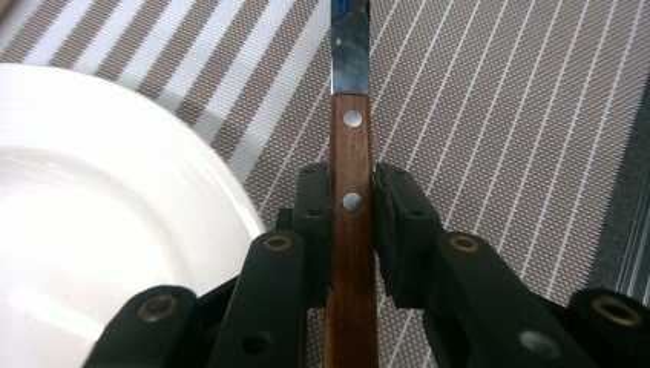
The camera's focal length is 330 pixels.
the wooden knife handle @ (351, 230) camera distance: 3.7 inches
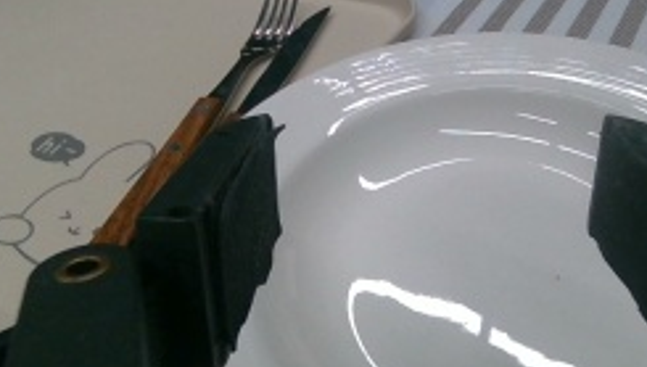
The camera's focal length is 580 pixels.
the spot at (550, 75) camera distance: 8.5 inches
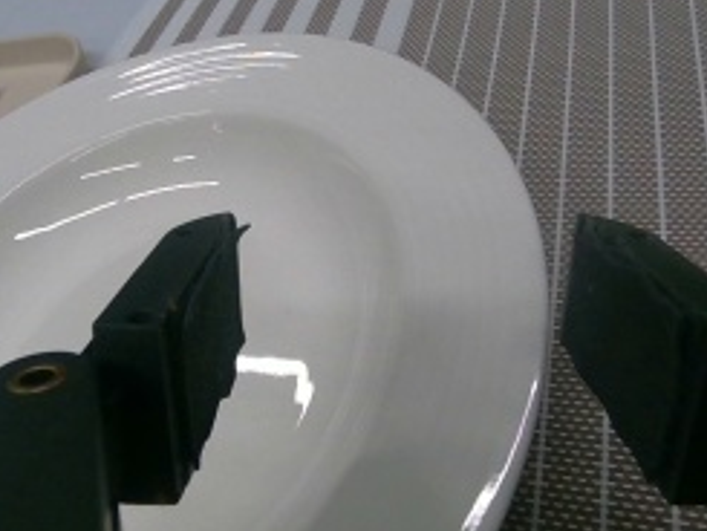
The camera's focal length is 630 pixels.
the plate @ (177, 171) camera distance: 7.8 inches
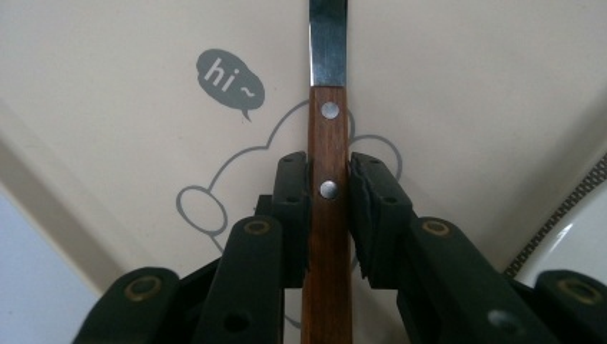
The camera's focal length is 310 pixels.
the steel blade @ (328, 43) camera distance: 4.0 inches
